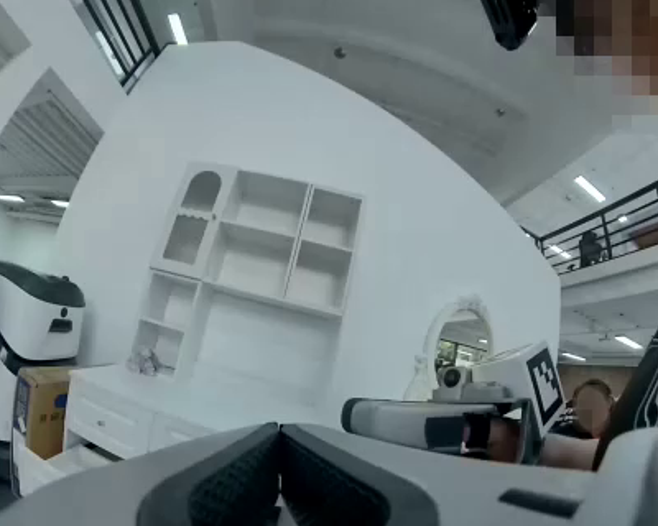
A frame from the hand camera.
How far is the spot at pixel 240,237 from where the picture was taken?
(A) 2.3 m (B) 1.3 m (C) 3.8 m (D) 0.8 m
(B)
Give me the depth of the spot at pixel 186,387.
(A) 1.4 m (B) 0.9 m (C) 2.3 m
(B)
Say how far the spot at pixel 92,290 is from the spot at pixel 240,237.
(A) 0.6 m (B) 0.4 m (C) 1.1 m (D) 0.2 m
(C)
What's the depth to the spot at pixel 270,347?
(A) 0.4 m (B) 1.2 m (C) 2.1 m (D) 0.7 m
(B)
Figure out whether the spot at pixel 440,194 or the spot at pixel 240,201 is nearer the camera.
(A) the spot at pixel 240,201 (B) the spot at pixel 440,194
(A)
